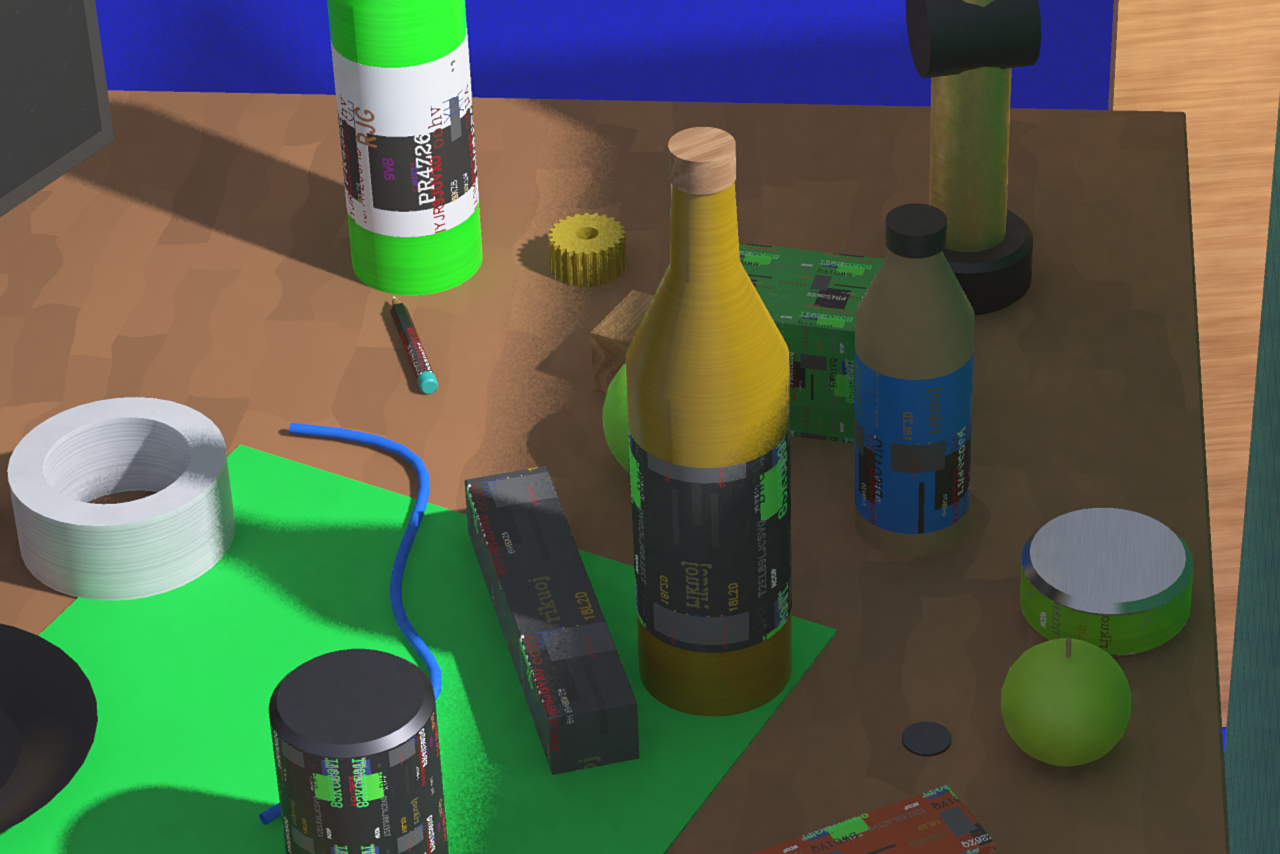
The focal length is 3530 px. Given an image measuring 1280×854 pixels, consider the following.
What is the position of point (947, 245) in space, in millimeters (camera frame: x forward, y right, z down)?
(1984, 173, -102)

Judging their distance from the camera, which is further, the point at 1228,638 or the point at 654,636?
the point at 1228,638

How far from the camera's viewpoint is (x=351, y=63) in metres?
1.949

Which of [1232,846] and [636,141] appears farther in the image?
[1232,846]

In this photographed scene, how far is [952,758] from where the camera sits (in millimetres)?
1686

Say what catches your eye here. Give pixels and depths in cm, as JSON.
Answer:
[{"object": "box", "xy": [551, 621], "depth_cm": 172.1}]

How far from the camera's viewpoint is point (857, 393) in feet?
5.846

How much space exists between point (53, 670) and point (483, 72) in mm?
1907

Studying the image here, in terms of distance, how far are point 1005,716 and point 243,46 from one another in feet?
6.955

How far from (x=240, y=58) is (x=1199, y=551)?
1985 millimetres

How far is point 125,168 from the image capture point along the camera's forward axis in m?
2.153

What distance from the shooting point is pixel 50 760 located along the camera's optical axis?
1.686 m

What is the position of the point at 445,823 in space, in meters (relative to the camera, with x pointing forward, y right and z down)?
(1.609, -0.089, 0.181)

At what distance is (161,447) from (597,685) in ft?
1.028

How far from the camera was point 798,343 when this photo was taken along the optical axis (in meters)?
1.867

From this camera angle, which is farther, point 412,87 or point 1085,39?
point 1085,39

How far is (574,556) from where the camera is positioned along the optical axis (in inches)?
69.38

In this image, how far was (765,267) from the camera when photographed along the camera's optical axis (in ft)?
6.248
